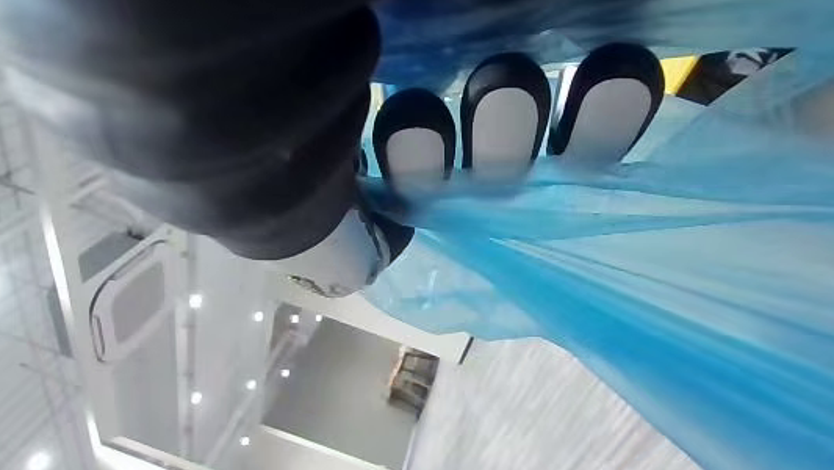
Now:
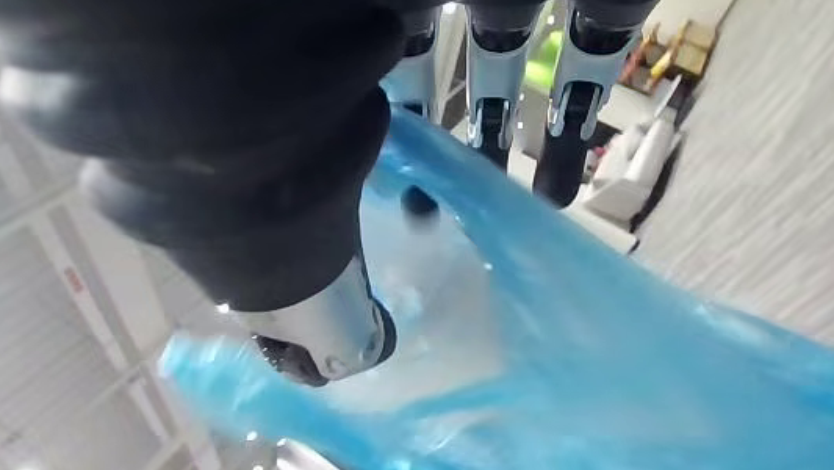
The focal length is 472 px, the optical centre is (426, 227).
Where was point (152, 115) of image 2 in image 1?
on the gripper
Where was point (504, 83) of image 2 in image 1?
moved
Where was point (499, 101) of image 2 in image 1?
moved
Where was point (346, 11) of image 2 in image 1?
on the gripper
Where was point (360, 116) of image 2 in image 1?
on the gripper
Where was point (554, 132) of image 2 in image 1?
moved
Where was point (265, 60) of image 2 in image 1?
on the gripper
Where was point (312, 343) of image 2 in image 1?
on the gripper
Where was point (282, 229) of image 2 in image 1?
on the gripper
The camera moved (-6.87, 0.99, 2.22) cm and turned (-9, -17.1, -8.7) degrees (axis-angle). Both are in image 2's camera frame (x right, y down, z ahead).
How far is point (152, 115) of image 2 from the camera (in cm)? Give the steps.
Match in image 1: it moves with the camera, so can't triangulate
Depth ≈ 4.6 cm
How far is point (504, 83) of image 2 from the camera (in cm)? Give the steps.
Match in image 1: it moved, so can't triangulate
Depth ≈ 15.1 cm
